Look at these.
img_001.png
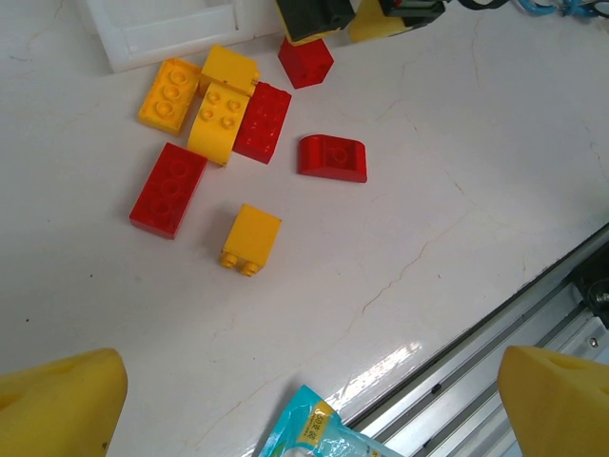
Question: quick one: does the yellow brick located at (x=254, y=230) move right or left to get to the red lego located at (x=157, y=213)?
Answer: left

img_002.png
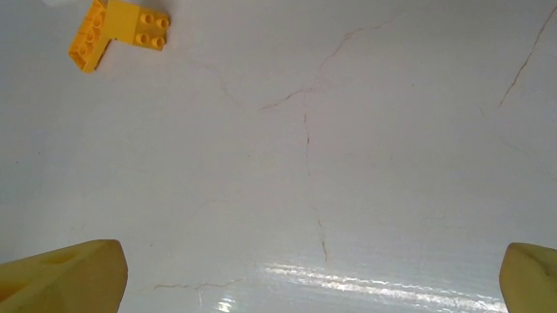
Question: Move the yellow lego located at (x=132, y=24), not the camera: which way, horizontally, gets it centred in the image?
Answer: right

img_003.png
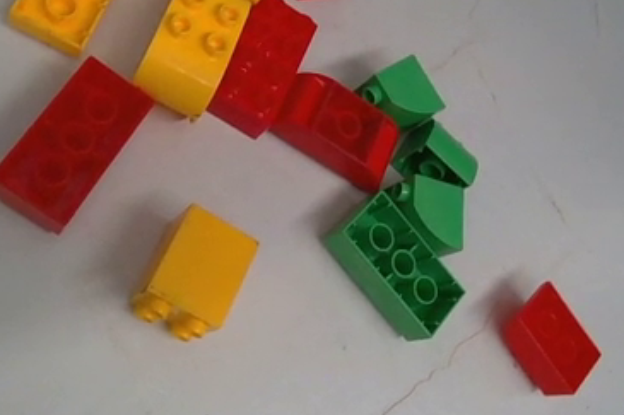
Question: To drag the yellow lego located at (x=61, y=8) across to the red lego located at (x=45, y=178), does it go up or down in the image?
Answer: down

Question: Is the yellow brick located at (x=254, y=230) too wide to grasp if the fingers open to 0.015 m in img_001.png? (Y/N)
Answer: Y

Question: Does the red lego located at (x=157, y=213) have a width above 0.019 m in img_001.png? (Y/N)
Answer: Y

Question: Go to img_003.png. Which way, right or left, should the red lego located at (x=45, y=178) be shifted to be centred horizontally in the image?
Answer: right

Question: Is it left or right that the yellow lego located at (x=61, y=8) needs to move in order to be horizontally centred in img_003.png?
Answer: right

